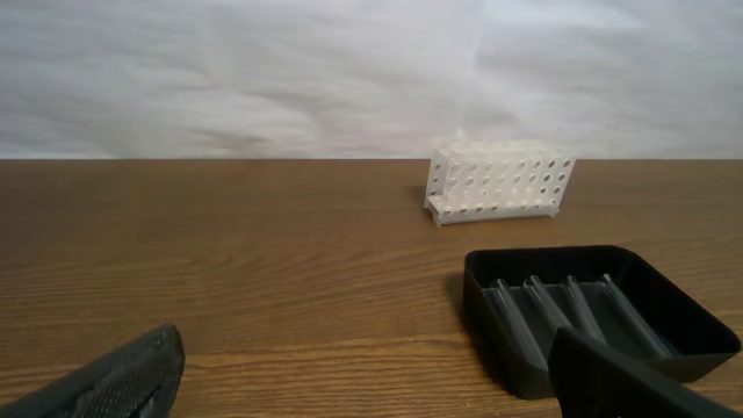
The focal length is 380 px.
Q1. On which side, left or right, of the fingers is the black rectangular plastic tray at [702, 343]?
A1. Right.

Q2. Along the approach vector, what's the offset from the TCP to the white perforated plastic rack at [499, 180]?
A2. 14.8 inches.

Q3. gripper to the white perforated plastic rack: go left or go right?
A3. Right.

